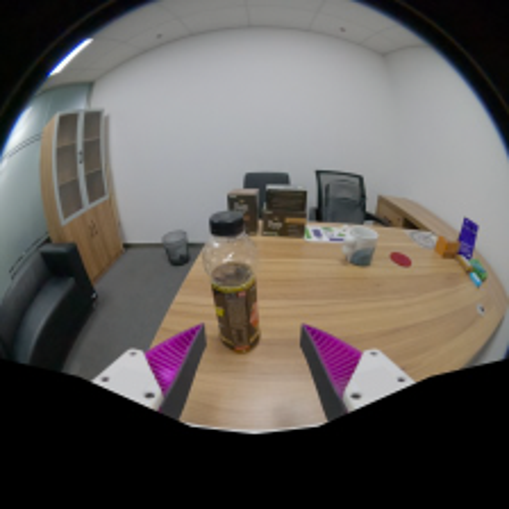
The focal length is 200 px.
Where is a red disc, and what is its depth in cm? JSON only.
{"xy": [401, 257], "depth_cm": 55.6}
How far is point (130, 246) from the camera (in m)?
2.169
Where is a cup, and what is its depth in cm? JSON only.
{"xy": [360, 244], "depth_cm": 49.8}
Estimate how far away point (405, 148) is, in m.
1.354
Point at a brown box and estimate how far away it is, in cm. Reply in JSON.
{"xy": [244, 201], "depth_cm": 64.1}
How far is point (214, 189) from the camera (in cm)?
182.9
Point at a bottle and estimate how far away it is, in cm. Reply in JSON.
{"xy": [230, 257], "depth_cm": 21.8}
